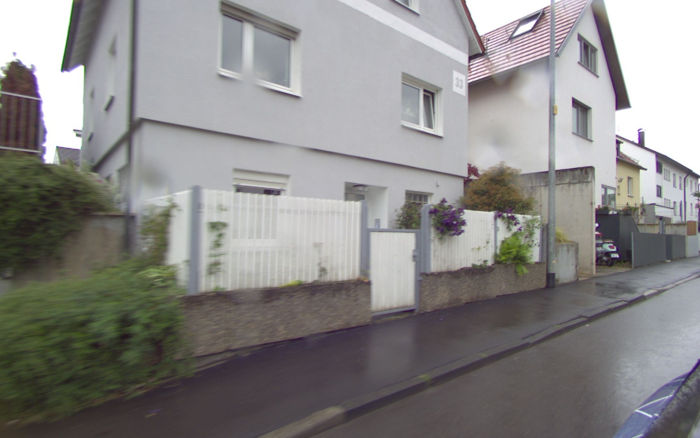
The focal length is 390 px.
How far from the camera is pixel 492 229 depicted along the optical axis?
24.0ft

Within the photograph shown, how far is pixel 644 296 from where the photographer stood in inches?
316

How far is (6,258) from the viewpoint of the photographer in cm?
451

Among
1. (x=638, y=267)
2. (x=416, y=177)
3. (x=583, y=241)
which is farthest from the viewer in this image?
(x=638, y=267)

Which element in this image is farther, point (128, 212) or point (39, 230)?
point (128, 212)

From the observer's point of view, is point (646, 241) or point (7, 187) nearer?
point (7, 187)

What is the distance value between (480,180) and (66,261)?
8808mm

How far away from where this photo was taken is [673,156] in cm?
3535

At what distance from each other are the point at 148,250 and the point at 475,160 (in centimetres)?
1416

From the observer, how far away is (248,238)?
13.6 ft

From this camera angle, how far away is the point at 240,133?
20.8ft

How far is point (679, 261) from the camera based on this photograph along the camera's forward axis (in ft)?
49.1

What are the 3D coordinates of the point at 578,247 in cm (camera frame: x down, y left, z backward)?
(74, -623, -1080)

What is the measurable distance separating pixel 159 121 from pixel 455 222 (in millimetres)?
4739

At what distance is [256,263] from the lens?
4.21 meters

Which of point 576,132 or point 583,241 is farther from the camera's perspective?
point 576,132

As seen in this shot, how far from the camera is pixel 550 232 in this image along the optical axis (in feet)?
29.1

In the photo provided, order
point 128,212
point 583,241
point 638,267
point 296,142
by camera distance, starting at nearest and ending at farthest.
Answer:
point 128,212
point 296,142
point 583,241
point 638,267

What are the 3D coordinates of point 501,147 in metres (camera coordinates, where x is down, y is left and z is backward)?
(-2.69, -5.91, -15.33)

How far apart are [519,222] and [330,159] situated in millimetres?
3995

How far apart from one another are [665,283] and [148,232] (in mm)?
11341

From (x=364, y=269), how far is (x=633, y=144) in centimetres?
4102

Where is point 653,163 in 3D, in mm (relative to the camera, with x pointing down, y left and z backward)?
(-4705, -26789, -35198)
